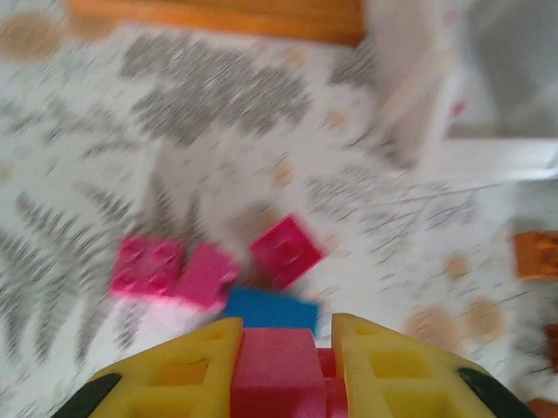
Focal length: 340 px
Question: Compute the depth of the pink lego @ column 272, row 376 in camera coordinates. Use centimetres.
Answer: I'd say 7.2 centimetres.

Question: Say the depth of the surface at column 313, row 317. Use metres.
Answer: Its depth is about 0.172 metres.

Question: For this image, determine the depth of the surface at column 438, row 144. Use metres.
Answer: 0.199 metres or so.

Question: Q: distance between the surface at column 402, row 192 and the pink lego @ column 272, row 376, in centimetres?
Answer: Looks like 19.6 centimetres.

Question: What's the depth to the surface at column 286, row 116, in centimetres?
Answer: 24.0 centimetres from the camera.

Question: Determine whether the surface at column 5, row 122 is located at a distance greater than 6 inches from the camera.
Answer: yep

